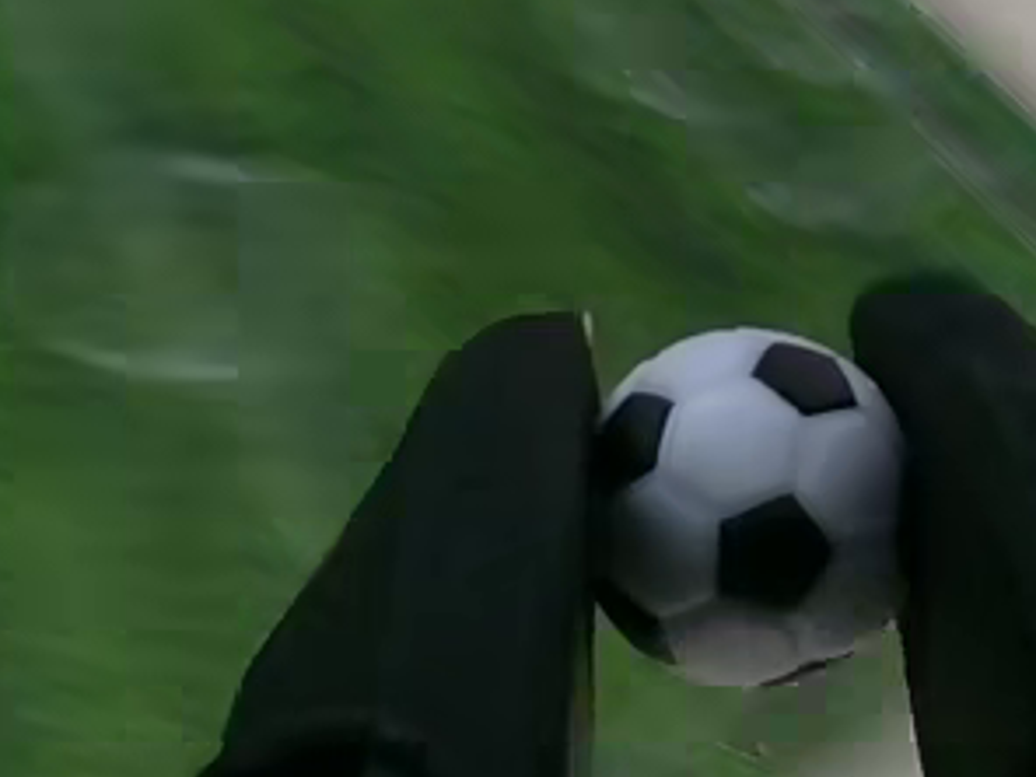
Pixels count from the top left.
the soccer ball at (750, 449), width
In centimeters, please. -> 1.7 cm
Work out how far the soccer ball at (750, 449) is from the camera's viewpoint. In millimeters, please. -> 81 mm
